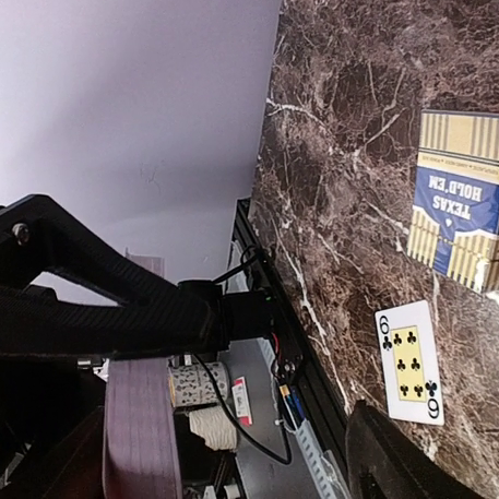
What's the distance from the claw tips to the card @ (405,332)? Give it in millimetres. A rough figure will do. The fingertips are 196 mm from the card @ (405,332).
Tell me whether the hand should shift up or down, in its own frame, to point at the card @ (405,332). To aim directly at the card @ (405,332), the end effector must shift, in its own frame, down.
